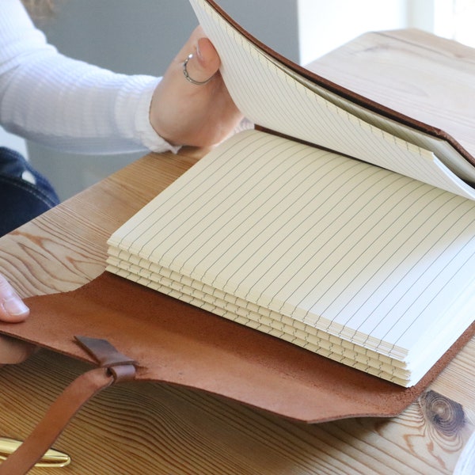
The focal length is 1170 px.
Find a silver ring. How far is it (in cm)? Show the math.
Location: (188, 76)
Edges: (184, 61), (201, 85)
Apparent span = √((201 - 184)² + (85 - 61)²) = 29 px
Physical span ≈ 1.9 cm
Distance from the camera = focal length × physical span / apparent span = 1170 × 1.9 / 29 = 76.7 cm
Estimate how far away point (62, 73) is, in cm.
93.0
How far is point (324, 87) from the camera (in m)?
0.628
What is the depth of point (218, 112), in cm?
77.7
